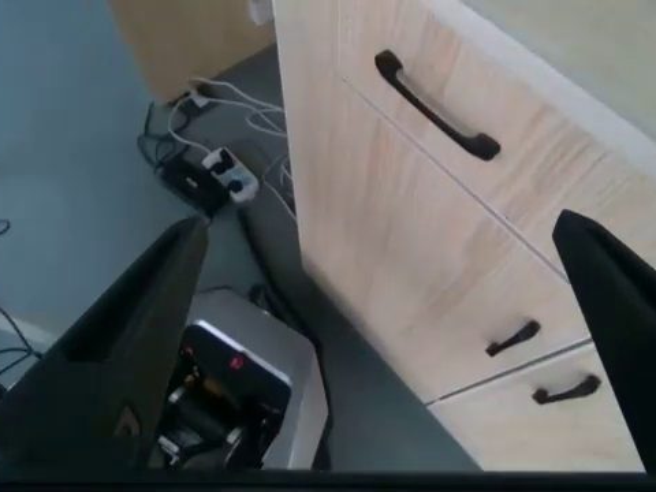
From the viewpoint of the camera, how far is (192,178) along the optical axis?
1.32 metres

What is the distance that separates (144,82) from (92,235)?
54.5cm

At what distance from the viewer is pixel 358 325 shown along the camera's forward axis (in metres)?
1.10

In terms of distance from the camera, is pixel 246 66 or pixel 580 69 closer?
pixel 580 69

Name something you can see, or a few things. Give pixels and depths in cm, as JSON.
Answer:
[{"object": "drawers", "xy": [463, 205], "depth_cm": 39.8}]

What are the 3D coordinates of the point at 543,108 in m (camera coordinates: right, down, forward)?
(0.131, -0.083, 0.264)

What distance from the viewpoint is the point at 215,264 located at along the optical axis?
125.0cm

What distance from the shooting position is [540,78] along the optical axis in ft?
0.86

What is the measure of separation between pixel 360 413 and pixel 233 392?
0.32 metres

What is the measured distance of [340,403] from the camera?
108.6 centimetres

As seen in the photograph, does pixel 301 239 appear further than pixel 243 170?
No

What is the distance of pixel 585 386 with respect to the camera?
42.7 centimetres

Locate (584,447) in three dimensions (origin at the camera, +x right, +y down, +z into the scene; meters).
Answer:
(0.315, 0.249, 0.531)

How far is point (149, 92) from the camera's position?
1.47m

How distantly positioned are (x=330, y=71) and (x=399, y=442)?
2.930 feet

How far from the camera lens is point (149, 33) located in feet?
4.12

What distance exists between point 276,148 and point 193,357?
0.69 meters

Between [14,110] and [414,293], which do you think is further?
[14,110]
